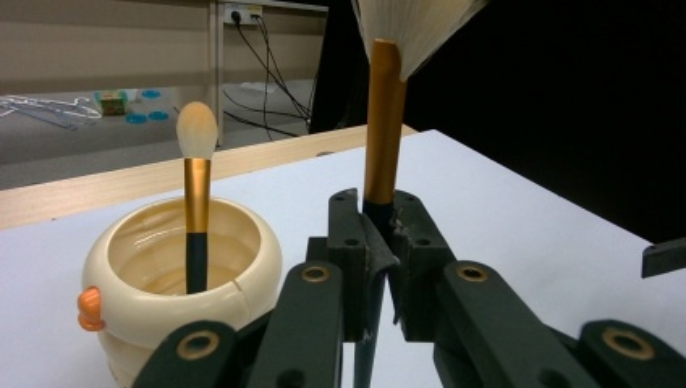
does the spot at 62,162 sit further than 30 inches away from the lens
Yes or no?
yes

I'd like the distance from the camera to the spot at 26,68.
roughly 47.0 inches

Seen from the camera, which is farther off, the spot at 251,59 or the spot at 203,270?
the spot at 251,59

